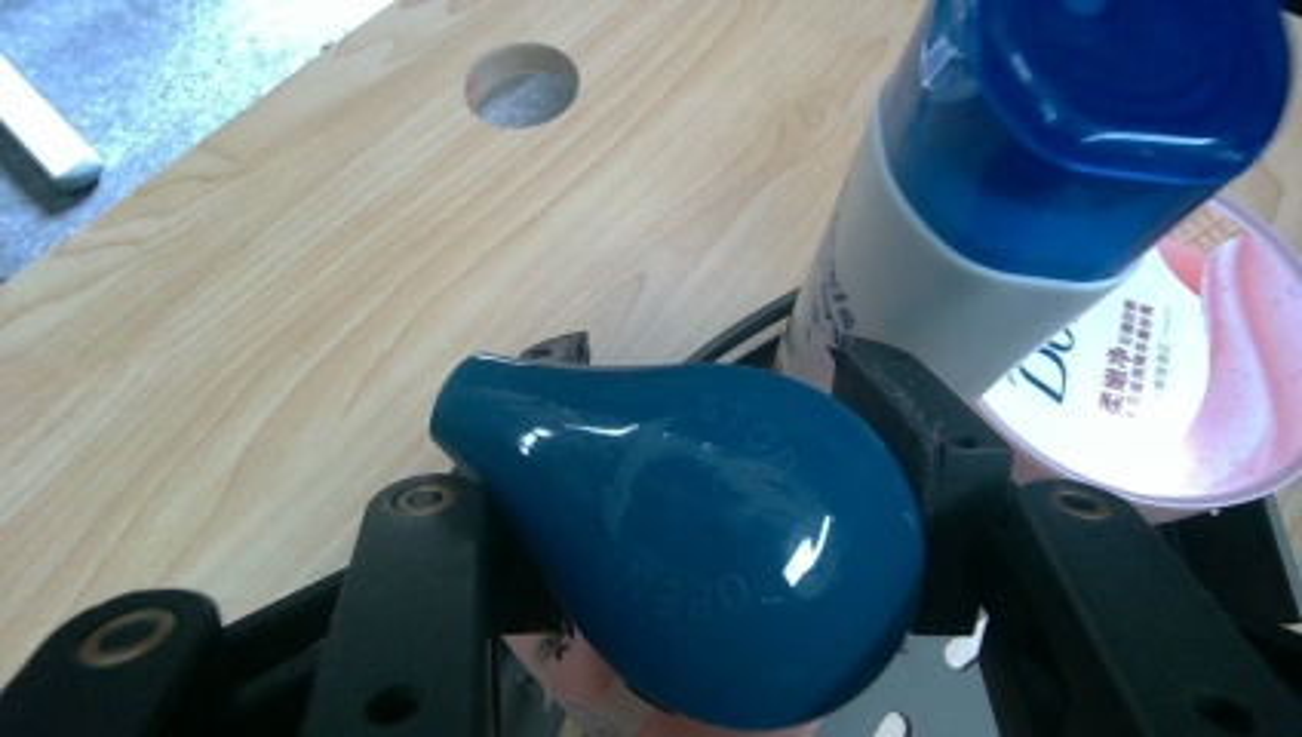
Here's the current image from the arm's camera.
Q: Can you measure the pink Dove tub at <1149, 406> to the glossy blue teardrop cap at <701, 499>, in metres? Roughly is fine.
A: About 0.13m.
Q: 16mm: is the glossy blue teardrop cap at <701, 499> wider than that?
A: Yes.
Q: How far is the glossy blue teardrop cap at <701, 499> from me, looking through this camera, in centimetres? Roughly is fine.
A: About 7cm.
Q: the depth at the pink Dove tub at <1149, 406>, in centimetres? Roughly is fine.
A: About 15cm.
